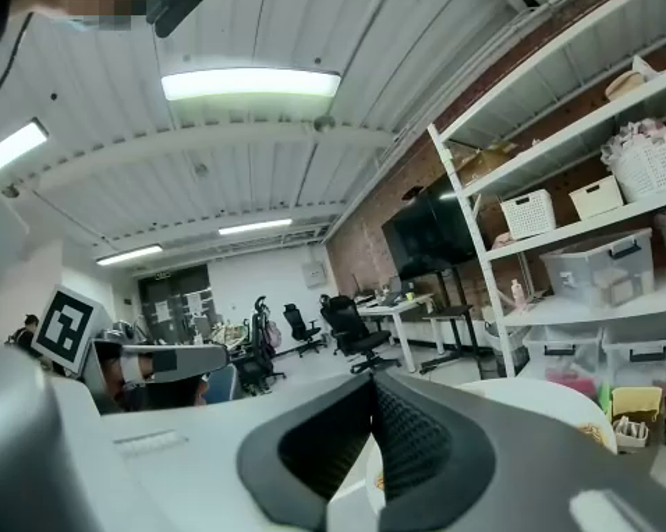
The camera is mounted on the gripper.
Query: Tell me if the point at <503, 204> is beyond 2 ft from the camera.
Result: yep
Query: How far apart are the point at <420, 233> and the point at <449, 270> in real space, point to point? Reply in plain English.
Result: Roughly 1.9 ft.
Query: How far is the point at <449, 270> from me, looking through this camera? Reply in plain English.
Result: Estimated at 6.6 ft.
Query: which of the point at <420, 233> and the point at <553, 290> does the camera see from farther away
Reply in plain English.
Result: The point at <420, 233> is further.
